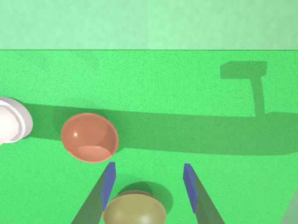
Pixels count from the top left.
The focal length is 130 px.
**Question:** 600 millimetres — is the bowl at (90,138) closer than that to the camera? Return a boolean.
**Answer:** true

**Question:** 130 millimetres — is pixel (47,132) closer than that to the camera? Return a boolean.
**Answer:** false

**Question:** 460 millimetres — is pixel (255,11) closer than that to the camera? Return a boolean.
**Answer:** false

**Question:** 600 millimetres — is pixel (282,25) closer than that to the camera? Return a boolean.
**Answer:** false

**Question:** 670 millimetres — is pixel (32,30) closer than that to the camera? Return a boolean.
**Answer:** false

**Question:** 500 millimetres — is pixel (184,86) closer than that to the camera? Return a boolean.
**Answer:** true

